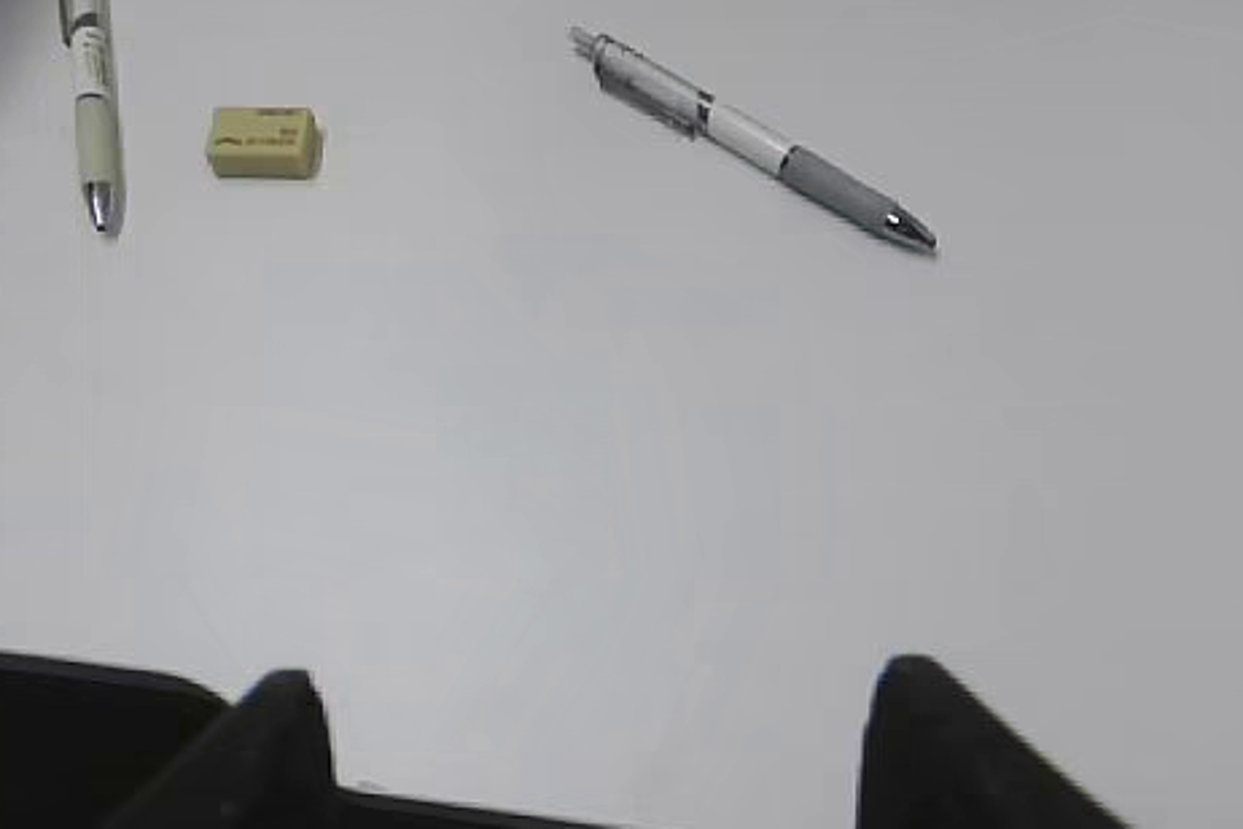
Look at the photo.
The 3D distance between the eraser at x=262, y=143 and the grey-grip pen at x=757, y=143 comes to one hundred fifty-nine millimetres.
The real-world width of the eraser at x=262, y=143 is close to twenty-three millimetres.
In this image, the depth of the eraser at x=262, y=143 is roughly four hundred twenty-nine millimetres.
